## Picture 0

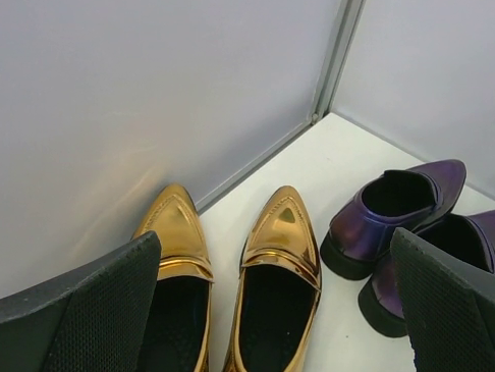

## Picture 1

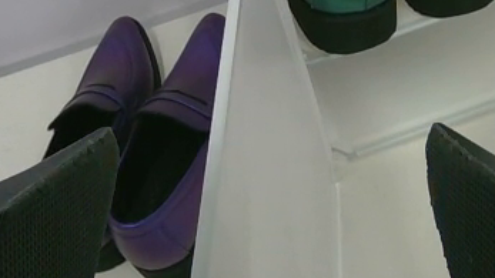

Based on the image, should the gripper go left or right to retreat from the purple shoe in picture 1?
right
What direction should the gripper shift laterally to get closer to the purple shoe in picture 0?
right
